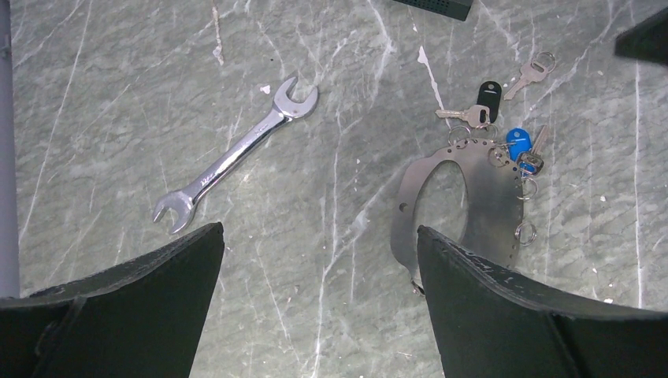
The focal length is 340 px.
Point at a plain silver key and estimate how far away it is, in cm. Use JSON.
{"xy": [469, 116], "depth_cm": 35.2}
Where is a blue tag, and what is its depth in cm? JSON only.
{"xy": [518, 139], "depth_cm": 34.0}
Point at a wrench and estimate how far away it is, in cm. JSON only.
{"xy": [182, 200], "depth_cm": 36.8}
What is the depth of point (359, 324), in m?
0.328
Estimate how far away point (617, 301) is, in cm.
30.4
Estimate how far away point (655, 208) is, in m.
0.315
